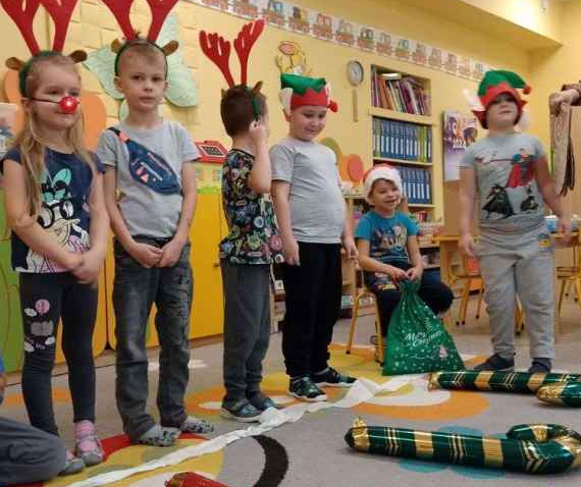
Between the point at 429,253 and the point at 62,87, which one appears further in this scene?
the point at 429,253

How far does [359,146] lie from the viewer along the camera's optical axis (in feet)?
16.3

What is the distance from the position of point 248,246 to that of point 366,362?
1.22 m

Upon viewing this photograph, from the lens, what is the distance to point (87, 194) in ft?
5.56

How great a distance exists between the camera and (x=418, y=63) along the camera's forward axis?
221 inches

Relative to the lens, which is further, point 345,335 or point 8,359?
point 345,335

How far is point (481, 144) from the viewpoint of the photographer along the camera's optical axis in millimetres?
2552

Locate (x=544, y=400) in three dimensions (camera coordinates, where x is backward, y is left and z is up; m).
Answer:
(-2.01, -0.81, -0.50)

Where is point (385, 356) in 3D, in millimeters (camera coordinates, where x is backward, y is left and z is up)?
(-2672, -402, -475)

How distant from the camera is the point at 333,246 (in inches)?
92.9

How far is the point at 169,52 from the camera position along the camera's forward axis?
191cm

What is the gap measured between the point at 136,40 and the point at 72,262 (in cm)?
67

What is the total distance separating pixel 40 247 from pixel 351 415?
107 centimetres

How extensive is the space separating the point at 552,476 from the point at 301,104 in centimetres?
144

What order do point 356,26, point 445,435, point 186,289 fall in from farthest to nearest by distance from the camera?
point 356,26, point 186,289, point 445,435

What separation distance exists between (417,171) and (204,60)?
2.40 m

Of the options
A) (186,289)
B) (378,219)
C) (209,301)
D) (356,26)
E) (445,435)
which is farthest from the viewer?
(356,26)

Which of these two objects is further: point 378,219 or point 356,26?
point 356,26

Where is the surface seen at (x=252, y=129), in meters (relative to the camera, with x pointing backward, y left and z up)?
(-2.03, 0.12, 0.36)

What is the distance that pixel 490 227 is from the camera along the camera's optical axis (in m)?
2.51

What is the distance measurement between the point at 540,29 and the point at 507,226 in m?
4.79

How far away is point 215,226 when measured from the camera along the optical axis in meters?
3.65

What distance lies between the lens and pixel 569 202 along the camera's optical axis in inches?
258
